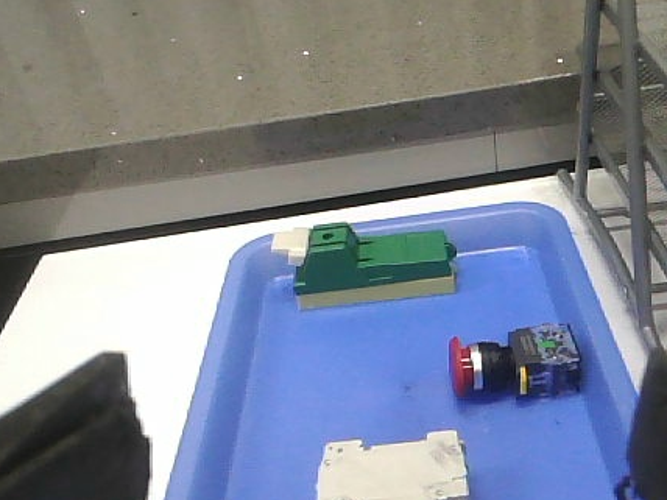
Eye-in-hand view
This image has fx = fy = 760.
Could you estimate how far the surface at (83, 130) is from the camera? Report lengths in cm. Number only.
69

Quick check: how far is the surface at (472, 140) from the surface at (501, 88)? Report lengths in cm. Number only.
5

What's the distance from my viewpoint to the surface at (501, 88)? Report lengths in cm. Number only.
63

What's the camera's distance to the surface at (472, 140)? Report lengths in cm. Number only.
66

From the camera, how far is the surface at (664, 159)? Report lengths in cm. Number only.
41

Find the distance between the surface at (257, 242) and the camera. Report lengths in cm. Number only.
61

